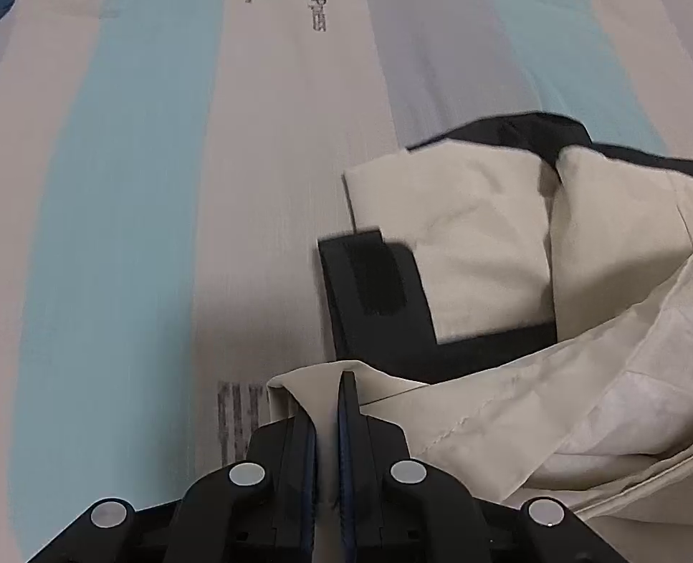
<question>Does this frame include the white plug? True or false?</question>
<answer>false</answer>
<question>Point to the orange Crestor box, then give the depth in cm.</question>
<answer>no orange Crestor box visible</answer>
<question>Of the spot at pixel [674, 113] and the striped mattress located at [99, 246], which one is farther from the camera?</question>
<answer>the spot at pixel [674, 113]</answer>
